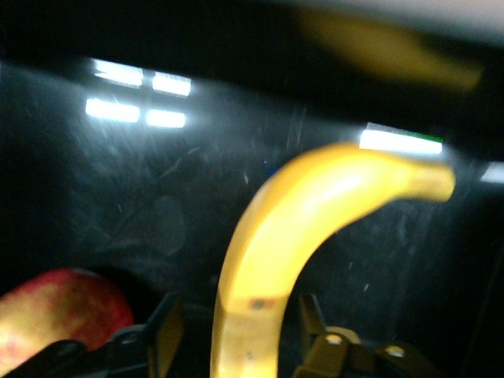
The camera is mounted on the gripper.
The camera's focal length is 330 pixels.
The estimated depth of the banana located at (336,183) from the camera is 14 centimeters.
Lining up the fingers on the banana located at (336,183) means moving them 4 centimeters to the right and 7 centimeters up.
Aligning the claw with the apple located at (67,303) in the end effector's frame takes 8 centimeters to the left and 2 centimeters up.
